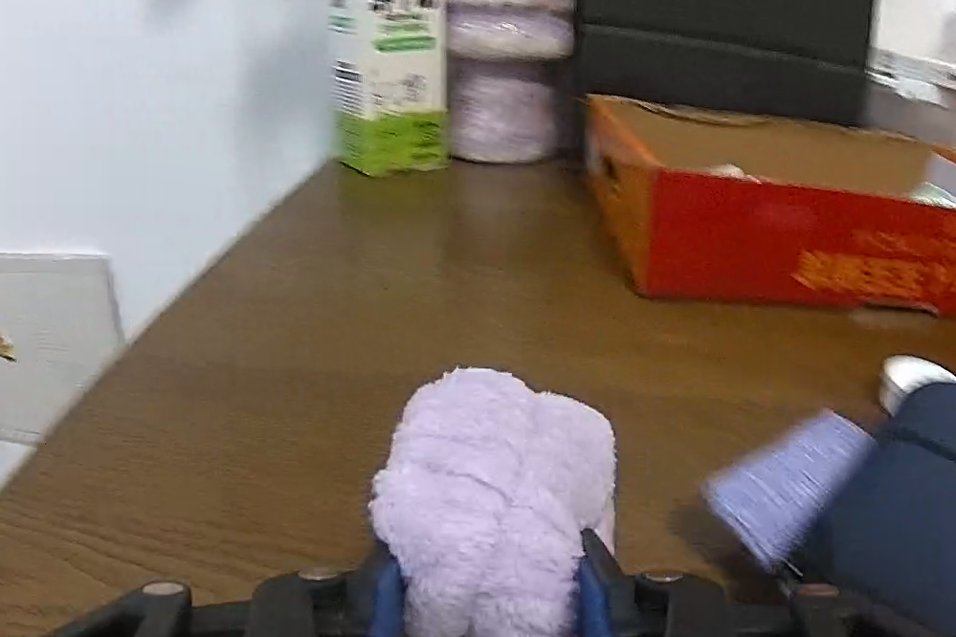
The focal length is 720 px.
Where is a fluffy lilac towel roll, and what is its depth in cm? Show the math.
Location: (498, 497)
Opposite edges: (370, 490), (579, 543)
Apparent span = sqrt((579 - 370)^2 + (543 - 490)^2) = 216 px
Physical span ≈ 4.0 cm
Depth = focal length * physical span / apparent span = 720 * 4.0 / 216 = 13.3 cm
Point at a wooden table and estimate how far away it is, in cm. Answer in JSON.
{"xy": [268, 325], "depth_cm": 32.9}
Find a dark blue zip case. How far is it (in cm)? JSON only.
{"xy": [947, 507], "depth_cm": 16.6}
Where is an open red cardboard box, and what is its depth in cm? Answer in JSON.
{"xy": [833, 253], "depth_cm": 34.7}
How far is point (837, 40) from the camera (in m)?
0.50
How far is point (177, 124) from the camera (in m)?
0.71
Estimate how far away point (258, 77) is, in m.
0.68
